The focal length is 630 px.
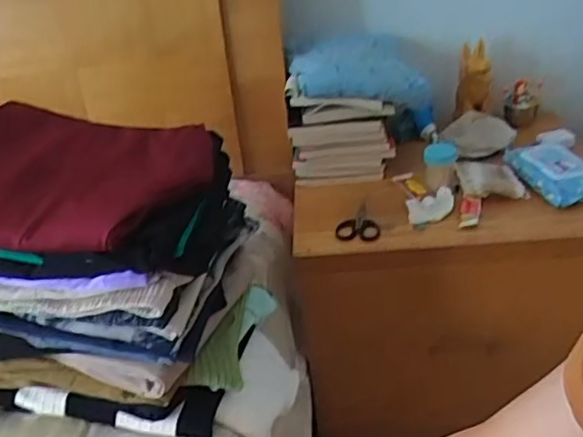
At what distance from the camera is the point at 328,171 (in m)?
1.058

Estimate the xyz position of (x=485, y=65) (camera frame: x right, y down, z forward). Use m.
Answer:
(0.336, -0.266, 1.121)

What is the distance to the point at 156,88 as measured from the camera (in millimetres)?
1103

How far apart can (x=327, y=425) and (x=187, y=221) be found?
0.629 metres

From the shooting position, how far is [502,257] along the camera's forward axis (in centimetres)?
89.8

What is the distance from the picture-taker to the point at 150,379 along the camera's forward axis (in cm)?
65.9

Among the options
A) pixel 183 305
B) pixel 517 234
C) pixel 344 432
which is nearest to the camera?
pixel 183 305

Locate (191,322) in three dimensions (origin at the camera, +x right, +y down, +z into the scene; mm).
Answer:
(-105, 110, 662)

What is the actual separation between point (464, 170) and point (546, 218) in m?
0.138

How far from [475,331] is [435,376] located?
11.2 cm

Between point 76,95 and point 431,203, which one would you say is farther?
point 76,95

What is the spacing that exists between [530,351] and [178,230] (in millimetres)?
632

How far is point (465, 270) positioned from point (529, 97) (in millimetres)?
423

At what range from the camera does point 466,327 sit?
3.184ft

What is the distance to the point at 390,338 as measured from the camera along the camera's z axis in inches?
39.36

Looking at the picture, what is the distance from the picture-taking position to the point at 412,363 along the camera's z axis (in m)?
1.023

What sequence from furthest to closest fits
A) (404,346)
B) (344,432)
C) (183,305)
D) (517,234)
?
(344,432) > (404,346) > (517,234) > (183,305)

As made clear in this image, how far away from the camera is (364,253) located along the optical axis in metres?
0.906

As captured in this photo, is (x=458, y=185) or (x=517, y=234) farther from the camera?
(x=458, y=185)

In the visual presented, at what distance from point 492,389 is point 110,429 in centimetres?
60.8

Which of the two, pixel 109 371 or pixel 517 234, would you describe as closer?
pixel 109 371

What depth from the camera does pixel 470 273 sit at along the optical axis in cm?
91.4

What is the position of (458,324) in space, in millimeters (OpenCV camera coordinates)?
(252, 161, 971)
